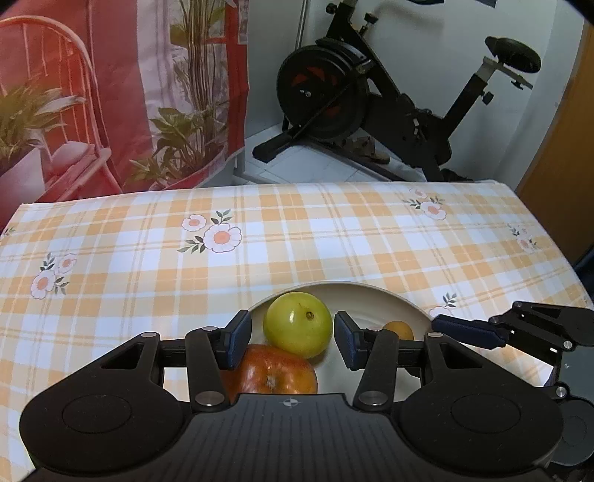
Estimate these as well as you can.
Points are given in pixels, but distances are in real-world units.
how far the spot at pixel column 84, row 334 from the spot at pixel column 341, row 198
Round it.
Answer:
0.31 meters
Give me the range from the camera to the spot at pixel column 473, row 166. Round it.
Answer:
1.09 meters
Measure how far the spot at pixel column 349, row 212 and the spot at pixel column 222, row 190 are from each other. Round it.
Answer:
0.16 meters
